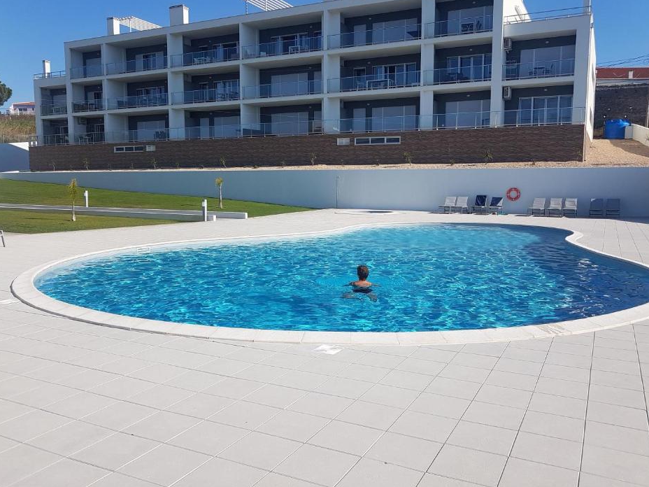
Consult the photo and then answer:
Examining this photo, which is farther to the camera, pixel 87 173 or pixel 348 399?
pixel 87 173

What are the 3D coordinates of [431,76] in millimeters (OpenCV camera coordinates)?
(6312, -9797, 31560)

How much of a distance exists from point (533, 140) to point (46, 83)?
39.7 m

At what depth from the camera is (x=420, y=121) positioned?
3156 cm

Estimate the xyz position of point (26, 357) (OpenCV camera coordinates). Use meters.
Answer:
(-3.08, 1.18, 5.63)

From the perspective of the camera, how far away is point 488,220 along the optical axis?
21312 mm

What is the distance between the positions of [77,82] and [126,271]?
37.7 m

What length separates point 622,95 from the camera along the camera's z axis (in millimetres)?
46164

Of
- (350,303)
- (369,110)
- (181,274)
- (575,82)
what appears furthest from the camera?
(369,110)

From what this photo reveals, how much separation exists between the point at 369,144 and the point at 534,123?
30.8 ft

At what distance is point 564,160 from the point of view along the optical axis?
27921mm

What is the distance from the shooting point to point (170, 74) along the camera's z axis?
3932 centimetres

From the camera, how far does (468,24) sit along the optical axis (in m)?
30.9

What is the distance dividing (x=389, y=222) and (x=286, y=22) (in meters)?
21.8

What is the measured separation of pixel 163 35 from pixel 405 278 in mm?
35172

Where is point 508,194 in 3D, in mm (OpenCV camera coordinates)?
(8416, -2257, 24579)

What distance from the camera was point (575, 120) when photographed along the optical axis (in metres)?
27.7

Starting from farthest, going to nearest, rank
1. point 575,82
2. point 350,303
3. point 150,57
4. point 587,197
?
point 150,57
point 575,82
point 587,197
point 350,303

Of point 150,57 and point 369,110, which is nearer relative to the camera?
point 369,110

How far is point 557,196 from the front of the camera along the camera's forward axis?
23.7 meters

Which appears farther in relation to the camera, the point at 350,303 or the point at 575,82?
the point at 575,82

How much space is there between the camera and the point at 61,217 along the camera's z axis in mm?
21116

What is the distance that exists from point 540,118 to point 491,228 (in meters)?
12.0
